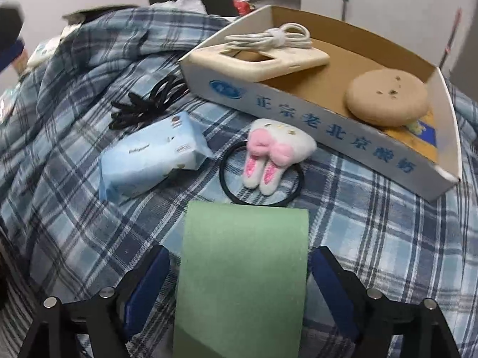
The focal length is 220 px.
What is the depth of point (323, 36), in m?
0.22
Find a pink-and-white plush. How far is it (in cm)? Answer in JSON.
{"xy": [275, 145], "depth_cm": 12.8}
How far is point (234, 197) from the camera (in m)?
0.14
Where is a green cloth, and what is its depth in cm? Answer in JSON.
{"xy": [242, 280], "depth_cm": 10.3}
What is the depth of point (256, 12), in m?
0.20
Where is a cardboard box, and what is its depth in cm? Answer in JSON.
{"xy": [288, 102], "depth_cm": 13.7}
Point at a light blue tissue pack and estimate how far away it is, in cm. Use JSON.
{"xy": [141, 160], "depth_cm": 13.0}
